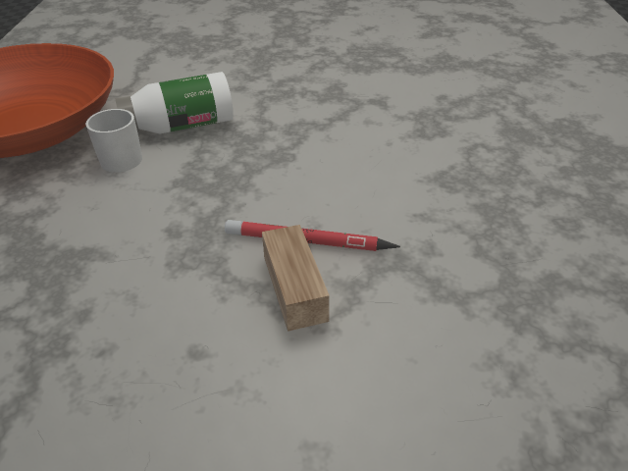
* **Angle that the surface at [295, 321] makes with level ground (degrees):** 90 deg
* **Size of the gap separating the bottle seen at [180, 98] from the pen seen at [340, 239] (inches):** 5 inches
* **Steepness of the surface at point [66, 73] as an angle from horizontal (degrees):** 46 deg
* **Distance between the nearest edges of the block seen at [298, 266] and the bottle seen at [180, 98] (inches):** 7 inches
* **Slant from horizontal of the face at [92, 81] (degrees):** 46 deg
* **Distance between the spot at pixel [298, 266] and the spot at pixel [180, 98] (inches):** 9 inches
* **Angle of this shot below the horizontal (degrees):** 42 deg
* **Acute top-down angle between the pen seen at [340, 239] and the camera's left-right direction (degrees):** 11 deg
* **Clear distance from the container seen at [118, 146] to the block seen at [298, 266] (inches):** 6 inches
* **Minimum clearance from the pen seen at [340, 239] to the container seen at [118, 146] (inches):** 5 inches
